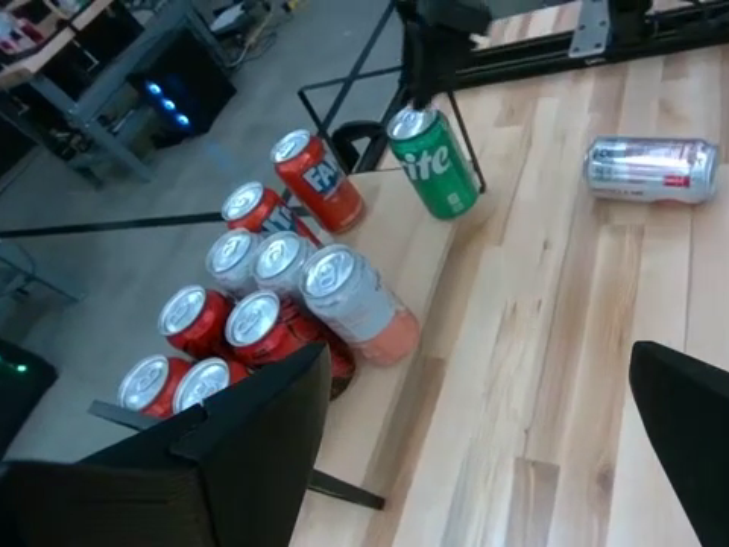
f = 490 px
Question: Not the length, the width: how wide is the red can @ (318, 183), in meters? Reply in plain English.
Answer: The red can @ (318, 183) has a width of 0.057 meters.

Question: What depth would a depth sensor at the camera report for the green aluminium can @ (426, 149), in meters? Reply in plain English.
Answer: In this image, the depth of the green aluminium can @ (426, 149) is roughly 0.500 meters.

Question: Does the green aluminium can @ (426, 149) fit in 0.03 meters of space side to side? (yes/no)
Answer: No.

Question: Work out how far the silver can @ (638, 169) is from the camera's viewpoint. (in meters) Reply in plain English.
Answer: The silver can @ (638, 169) lies at roughly 0.497 meters from the camera.

Question: From this photo, how wide is the silver can @ (638, 169), in meters? Reply in plain English.
Answer: For the silver can @ (638, 169), the width is 0.063 meters.

